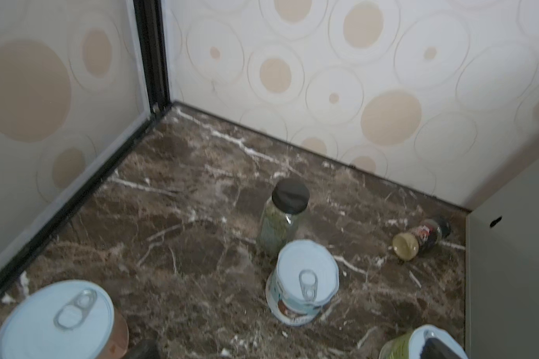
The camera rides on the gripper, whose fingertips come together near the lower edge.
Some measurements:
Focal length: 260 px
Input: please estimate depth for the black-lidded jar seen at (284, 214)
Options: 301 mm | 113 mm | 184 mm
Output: 301 mm
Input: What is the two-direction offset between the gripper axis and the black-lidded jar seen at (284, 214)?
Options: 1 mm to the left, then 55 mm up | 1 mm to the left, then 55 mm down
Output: 1 mm to the left, then 55 mm down
